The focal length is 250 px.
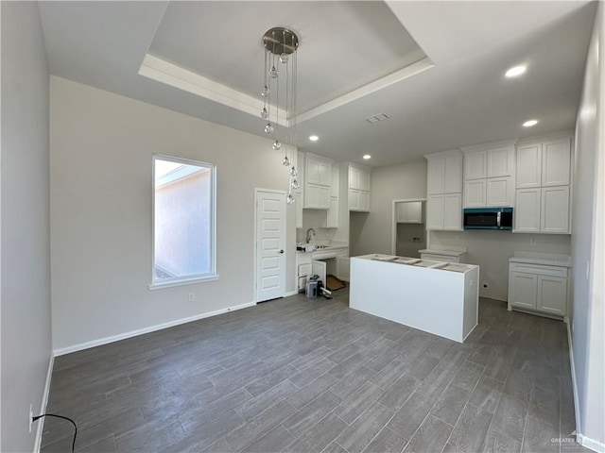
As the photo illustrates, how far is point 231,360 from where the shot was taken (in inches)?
106

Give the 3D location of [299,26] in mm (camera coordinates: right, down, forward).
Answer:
(-30, -1798, 2250)

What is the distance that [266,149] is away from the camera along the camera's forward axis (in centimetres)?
460

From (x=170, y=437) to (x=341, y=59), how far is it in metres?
3.67

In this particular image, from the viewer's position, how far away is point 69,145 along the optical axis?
2783mm

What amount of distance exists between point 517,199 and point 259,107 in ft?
15.5

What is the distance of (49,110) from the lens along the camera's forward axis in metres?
2.66

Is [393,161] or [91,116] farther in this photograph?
[393,161]

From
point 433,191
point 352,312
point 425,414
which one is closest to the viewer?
point 425,414

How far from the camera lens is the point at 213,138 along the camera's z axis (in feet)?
12.8

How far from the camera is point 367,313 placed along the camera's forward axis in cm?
407

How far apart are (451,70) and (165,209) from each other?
3930 millimetres

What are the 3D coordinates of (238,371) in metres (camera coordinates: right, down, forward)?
(-0.64, 1.46, 2.52)

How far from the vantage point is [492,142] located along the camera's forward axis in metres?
4.62

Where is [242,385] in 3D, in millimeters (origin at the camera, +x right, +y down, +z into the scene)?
(-554, 1471, 2311)

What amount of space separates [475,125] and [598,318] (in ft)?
10.6

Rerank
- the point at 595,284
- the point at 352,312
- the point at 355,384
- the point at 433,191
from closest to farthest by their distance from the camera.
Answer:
the point at 595,284, the point at 355,384, the point at 352,312, the point at 433,191

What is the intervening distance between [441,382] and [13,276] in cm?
323

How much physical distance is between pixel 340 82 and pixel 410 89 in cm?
84

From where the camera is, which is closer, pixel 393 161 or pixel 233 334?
pixel 233 334

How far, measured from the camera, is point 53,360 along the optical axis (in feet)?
8.58

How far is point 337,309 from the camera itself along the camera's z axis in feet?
14.1

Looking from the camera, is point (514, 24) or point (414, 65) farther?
point (414, 65)
